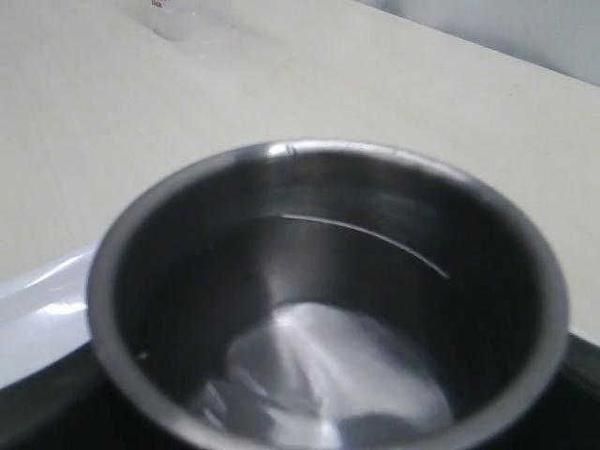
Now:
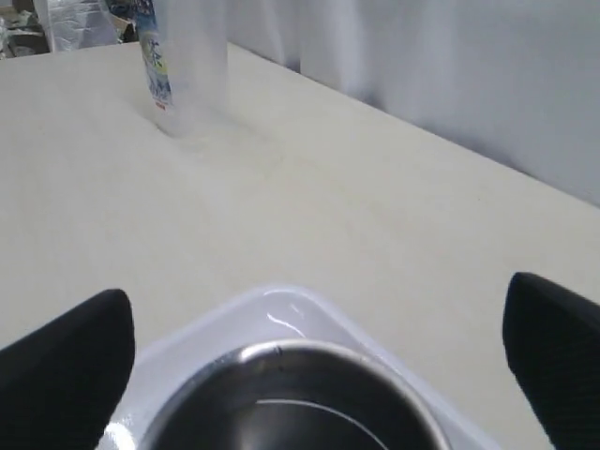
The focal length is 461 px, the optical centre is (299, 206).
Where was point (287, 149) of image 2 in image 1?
[297, 52]
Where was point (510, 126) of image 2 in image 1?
[544, 21]
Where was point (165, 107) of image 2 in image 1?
[162, 4]
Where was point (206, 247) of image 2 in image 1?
[212, 142]
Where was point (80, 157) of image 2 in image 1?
[71, 59]
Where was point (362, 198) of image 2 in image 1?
[382, 96]
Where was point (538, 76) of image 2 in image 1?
out of view
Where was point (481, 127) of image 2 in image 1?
[511, 25]
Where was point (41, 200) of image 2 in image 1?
[31, 98]
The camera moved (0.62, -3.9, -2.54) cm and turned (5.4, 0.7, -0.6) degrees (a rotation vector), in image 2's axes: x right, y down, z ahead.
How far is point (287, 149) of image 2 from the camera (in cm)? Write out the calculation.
In image 1: (297, 52)
Lens distortion: small
Corrected for the turn = (297, 52) rotated by (-5.4, -0.7, 0.6) degrees = (293, 99)
Parallax in y = 99 - 149 = -50 px
Pixels from centre = 99 - 206 = -107 px
Depth = (focal length * move down - pixels from centre * move ahead) / parallax = (461 * (-3.9) - (-107) * (-2.54)) / (-50) = (-1797.9 - 271.78) / (-50) = -2069.68 / (-50) = 41.4 cm
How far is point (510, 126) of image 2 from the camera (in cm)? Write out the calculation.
In image 1: (544, 21)
Lens distortion: small
Corrected for the turn = (544, 21) rotated by (-5.4, -0.7, 0.6) degrees = (531, 73)
Parallax in y = 73 - 126 = -53 px
Pixels from centre = 73 - 206 = -133 px
Depth = (focal length * move down - pixels from centre * move ahead) / parallax = (461 * (-3.9) - (-133) * (-2.54)) / (-53) = (-1797.9 - 337.82) / (-53) = -2135.72 / (-53) = 40.3 cm
